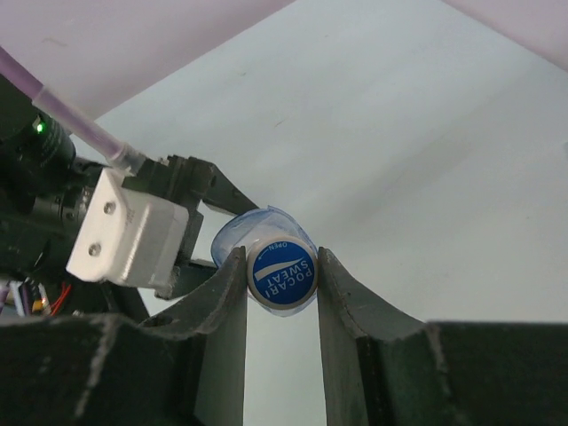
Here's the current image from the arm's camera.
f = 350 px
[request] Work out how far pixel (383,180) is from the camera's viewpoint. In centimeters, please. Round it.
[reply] approx. 48 centimeters
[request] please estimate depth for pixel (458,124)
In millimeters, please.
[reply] approx. 504 millimeters
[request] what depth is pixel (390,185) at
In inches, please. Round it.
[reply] approx. 19 inches
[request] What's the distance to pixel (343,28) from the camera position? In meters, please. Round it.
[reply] approx. 0.63 meters
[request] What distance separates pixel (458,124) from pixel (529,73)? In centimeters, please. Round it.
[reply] approx. 15 centimeters
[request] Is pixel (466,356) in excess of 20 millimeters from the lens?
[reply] yep
